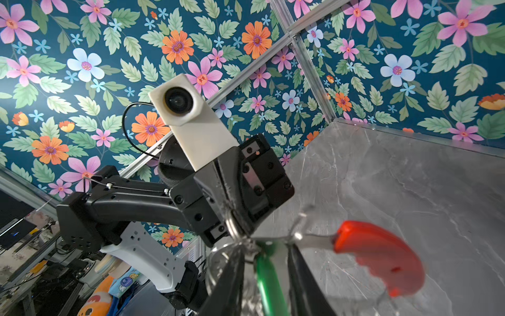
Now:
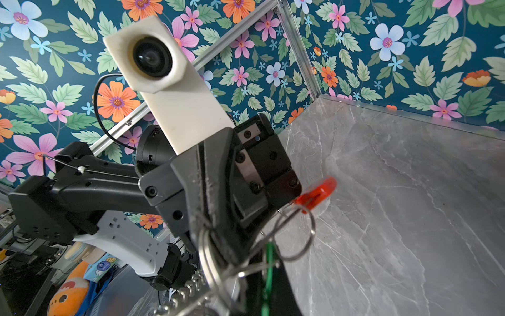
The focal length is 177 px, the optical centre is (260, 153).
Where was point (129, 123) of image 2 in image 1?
[159, 147]
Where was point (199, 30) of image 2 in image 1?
[222, 66]
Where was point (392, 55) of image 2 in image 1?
[403, 81]
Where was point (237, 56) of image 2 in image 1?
[255, 86]
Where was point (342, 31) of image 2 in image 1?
[353, 61]
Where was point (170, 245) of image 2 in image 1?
[187, 262]
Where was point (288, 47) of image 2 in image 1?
[302, 76]
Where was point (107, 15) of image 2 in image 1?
[149, 59]
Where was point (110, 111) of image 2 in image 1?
[145, 137]
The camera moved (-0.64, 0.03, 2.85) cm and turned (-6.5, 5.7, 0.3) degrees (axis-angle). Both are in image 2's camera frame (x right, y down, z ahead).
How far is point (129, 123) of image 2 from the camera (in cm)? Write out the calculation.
Match in image 1: (159, 147)
Lens distortion: small
Corrected for the turn = (159, 147) rotated by (6.5, -5.7, -0.3) degrees = (133, 126)
Disparity in x = 133 - 129 = 4 px, too small to triangulate
Depth: about 57.6 cm
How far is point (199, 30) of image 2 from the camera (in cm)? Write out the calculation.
Match in image 1: (222, 66)
Lens distortion: small, but non-square pixels can throw off triangulation
Depth: about 58.9 cm
